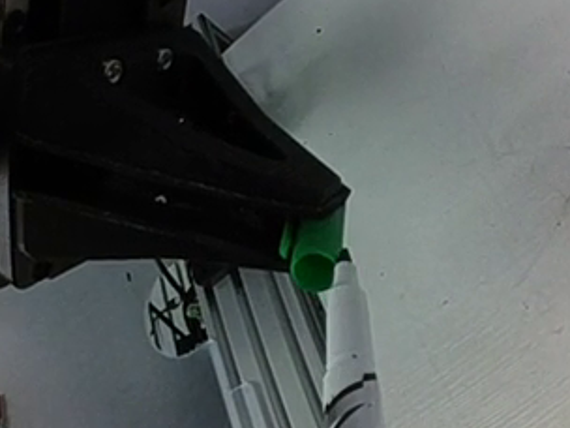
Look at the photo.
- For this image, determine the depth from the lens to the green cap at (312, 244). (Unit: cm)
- It's about 14.1 centimetres away.
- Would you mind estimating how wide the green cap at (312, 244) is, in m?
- I'd estimate 0.014 metres.
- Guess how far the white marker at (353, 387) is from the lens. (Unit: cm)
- Somewhere near 10.2 centimetres.
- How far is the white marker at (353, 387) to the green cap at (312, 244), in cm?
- The distance is about 4.4 centimetres.
